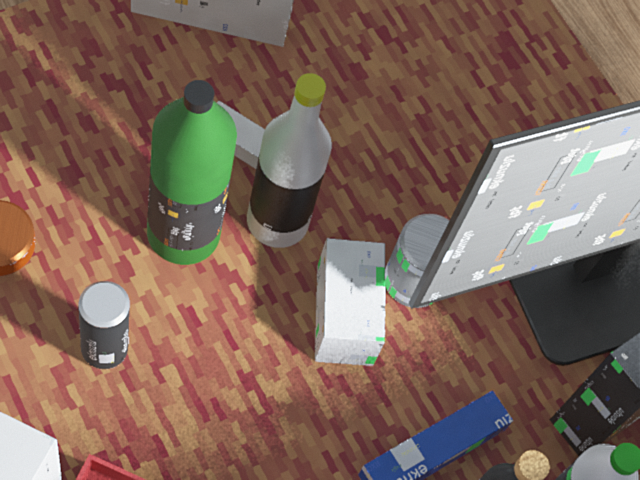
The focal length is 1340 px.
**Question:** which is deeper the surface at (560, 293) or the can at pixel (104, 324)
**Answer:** the surface at (560, 293)

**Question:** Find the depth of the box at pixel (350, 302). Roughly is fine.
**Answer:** 1.5 m

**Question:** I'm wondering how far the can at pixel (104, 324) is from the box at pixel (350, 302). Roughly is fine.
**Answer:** 0.3 m

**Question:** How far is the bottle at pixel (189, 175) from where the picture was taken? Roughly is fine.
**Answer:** 1.4 m

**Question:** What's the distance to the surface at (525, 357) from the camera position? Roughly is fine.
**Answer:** 1.6 m

